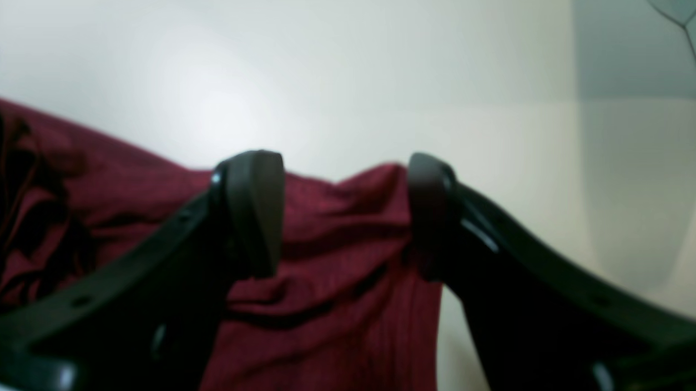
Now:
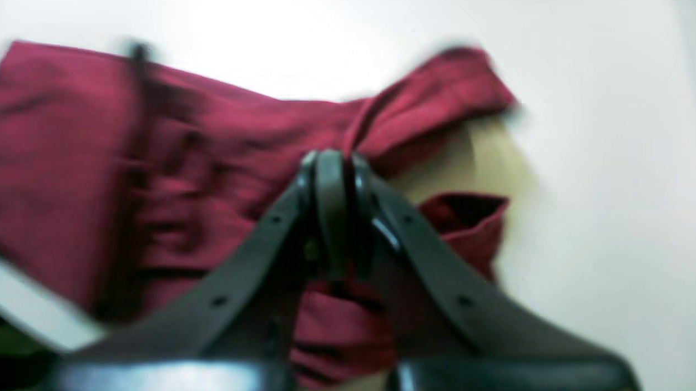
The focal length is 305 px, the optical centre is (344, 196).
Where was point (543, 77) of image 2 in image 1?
hidden
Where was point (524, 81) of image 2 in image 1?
hidden
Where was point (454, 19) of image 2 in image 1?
[365, 106]
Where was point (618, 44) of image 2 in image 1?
[504, 145]
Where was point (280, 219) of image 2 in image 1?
on the gripper
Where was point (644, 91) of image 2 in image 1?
[525, 190]
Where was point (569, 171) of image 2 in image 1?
hidden
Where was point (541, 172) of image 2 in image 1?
hidden
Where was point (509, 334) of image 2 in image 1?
on the gripper
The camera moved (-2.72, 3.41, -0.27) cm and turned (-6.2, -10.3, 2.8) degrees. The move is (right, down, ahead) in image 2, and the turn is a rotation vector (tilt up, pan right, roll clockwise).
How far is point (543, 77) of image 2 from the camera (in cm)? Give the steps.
Match in image 1: hidden, so can't triangulate
Depth by eye: about 20.3 cm
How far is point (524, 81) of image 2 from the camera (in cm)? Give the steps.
Match in image 1: hidden, so can't triangulate
Depth by eye: about 20.4 cm
